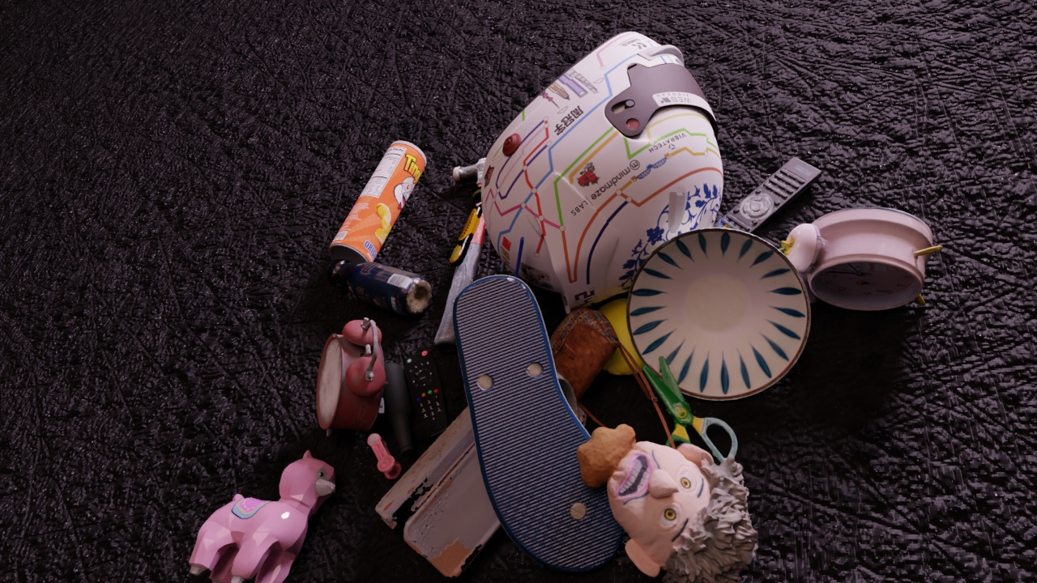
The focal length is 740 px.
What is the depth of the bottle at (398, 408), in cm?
86.4
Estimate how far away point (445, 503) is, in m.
0.735
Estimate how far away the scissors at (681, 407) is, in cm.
73.3
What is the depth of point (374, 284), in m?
0.966
